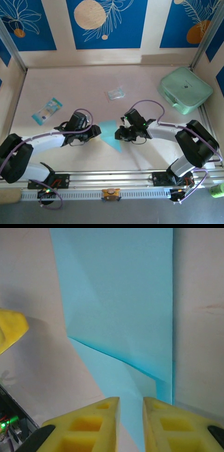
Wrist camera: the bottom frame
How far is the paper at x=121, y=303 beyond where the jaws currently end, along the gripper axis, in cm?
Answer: 3.7 cm.
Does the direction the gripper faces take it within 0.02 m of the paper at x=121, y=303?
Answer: No.
